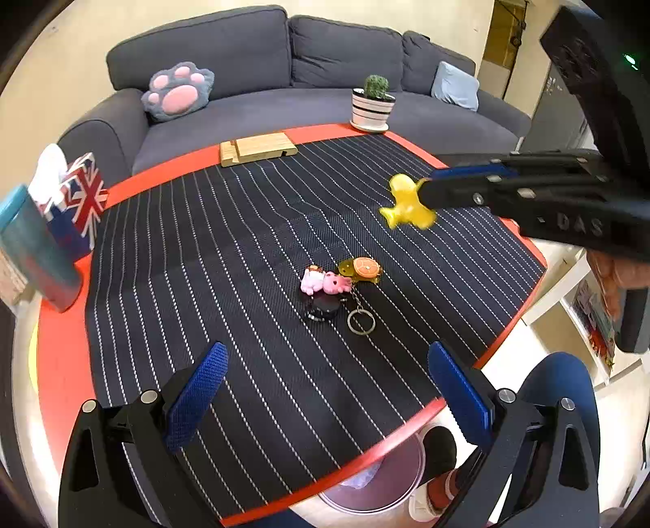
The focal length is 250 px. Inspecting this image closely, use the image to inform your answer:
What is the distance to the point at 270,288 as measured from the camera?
22.6 cm

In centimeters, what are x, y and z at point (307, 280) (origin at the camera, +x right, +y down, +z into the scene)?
(-1.7, 0.4, 21.5)

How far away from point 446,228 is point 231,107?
0.811 meters

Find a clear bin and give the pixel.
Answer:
[374,483]

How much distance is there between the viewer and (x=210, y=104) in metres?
0.726

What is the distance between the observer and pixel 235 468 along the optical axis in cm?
13.0

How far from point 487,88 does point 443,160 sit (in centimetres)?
278.9

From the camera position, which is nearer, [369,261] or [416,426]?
[416,426]

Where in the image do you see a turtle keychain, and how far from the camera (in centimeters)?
(364,270), 23.4 centimeters

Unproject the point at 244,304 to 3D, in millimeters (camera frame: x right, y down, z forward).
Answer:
(-74, 26, 213)

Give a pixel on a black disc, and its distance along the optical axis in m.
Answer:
(321, 309), 0.203 m

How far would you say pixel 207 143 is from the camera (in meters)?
0.490

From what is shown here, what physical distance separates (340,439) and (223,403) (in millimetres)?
91

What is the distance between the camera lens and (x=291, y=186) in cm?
32.8

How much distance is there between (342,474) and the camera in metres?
0.136

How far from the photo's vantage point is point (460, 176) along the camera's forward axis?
0.112 meters

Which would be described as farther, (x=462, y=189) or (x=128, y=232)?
(x=128, y=232)

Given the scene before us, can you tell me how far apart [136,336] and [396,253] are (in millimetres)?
282

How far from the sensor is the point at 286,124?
1.868 ft

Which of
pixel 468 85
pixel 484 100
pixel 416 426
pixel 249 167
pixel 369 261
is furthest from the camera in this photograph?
pixel 484 100

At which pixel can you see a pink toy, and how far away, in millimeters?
[325,282], 214 millimeters
